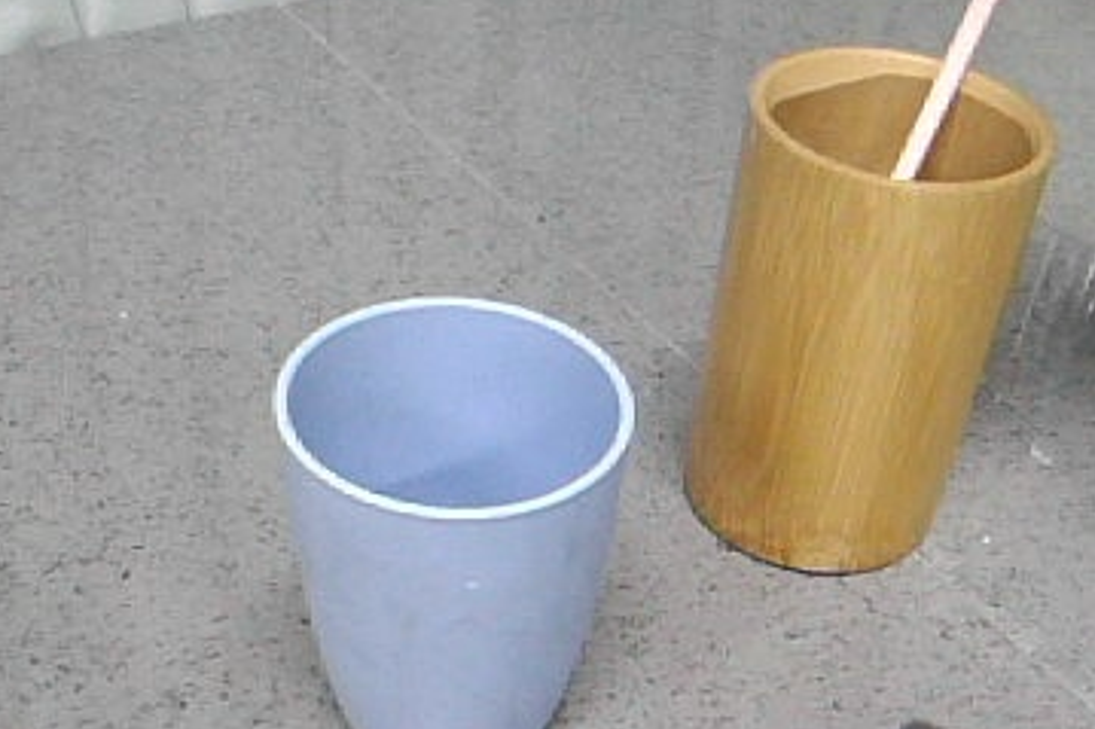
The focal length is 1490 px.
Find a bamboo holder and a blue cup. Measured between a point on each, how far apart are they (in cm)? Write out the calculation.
Bamboo holder: at (864, 282), depth ~ 38.4 cm
Blue cup: at (455, 428), depth ~ 37.4 cm
Offset in the image plane ~ 11.1 cm
Depth offset = 38.4 - 37.4 = 1.0 cm
Distance = sqrt(offset in the image plane**2 + depth offset**2) = sqrt(11.1**2 + 1.0**2) = 11.1 cm
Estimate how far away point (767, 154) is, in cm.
38.2
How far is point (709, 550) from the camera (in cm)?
45.7
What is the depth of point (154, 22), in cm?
67.2
